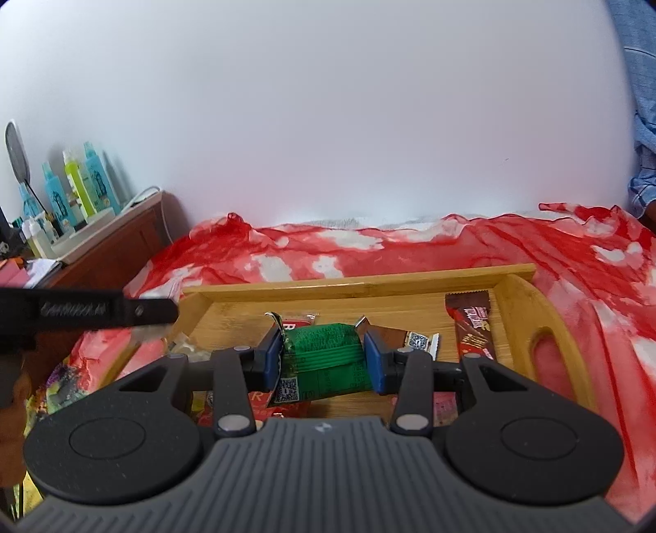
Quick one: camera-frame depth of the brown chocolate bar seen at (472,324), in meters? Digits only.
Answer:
0.201
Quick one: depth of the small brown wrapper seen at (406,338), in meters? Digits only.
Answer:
0.213
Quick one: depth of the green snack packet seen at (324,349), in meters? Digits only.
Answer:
0.135
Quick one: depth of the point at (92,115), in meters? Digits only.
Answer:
0.588
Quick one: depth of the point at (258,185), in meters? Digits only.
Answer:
0.571
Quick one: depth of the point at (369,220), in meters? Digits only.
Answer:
0.517
